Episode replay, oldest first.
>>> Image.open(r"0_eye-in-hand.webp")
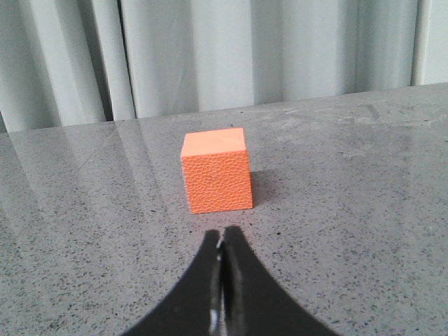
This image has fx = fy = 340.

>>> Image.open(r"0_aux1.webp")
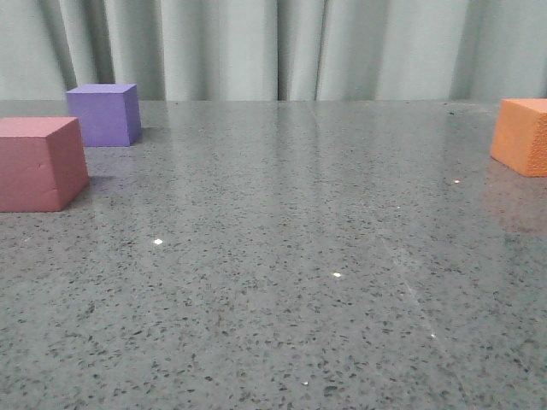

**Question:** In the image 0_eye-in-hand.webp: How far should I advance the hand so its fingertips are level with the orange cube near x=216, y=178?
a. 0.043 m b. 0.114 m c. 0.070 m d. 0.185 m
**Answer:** d

